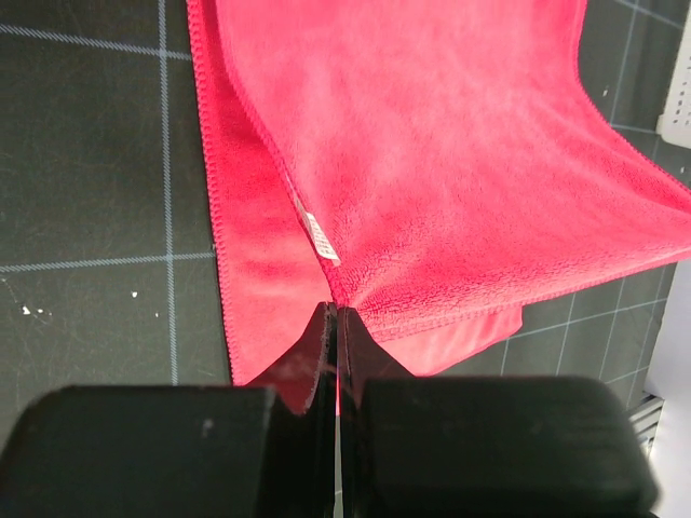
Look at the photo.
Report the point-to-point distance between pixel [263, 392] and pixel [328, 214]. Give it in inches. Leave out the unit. 7.7
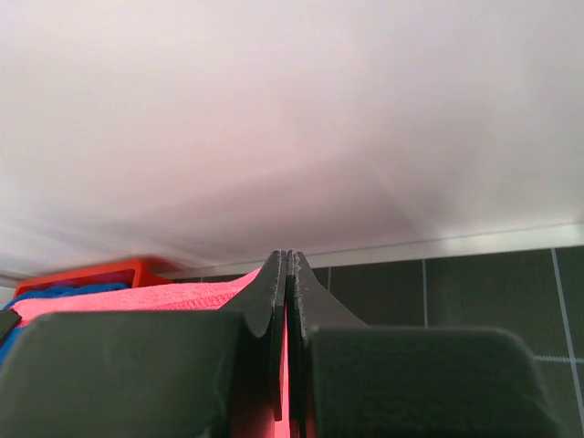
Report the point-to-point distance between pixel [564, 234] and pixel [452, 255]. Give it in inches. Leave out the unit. 3.5
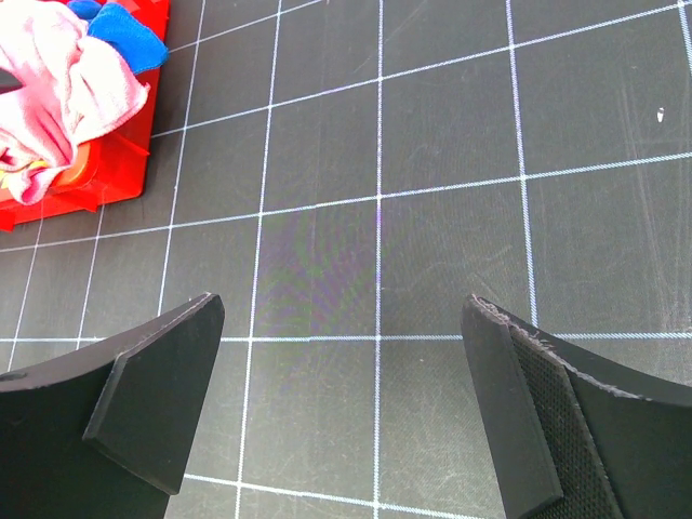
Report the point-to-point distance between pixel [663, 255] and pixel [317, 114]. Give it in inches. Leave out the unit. 11.0
